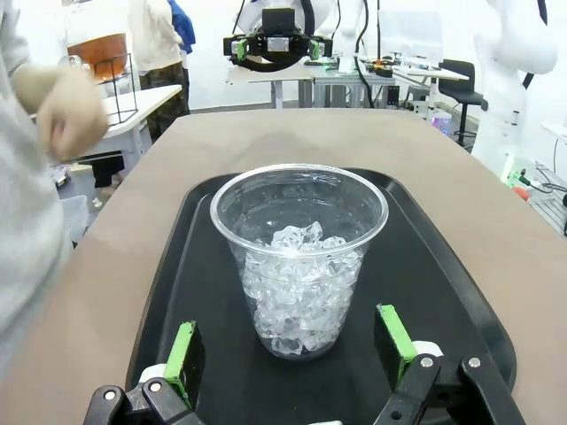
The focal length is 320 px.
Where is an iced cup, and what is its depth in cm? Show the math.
Location: (299, 223)
Edge pixels: (253, 321), (318, 165)
Size in the image = √((318 - 253)² + (321 - 165)²) = 169 px
Actual size ≈ 10.6 cm
Depth = focal length × actual size / size in the image = 320 × 10.6 / 169 = 20.1 cm
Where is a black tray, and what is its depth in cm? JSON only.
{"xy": [412, 272], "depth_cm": 27.7}
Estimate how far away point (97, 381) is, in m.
0.182
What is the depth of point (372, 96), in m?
2.172
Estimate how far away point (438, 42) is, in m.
1.747
